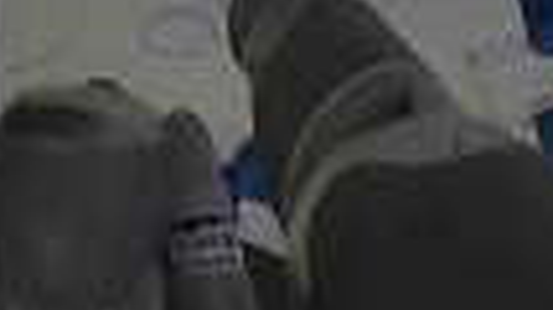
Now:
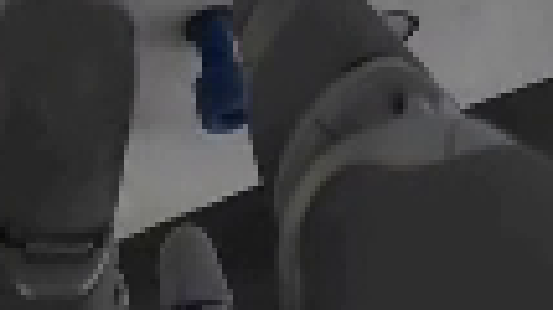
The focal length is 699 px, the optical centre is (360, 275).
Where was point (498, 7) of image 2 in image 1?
out of view
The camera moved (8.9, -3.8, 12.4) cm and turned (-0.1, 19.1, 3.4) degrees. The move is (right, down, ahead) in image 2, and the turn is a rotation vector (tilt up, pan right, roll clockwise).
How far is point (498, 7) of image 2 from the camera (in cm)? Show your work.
In image 1: out of view, so can't triangulate
Estimated depth ≈ 20.1 cm
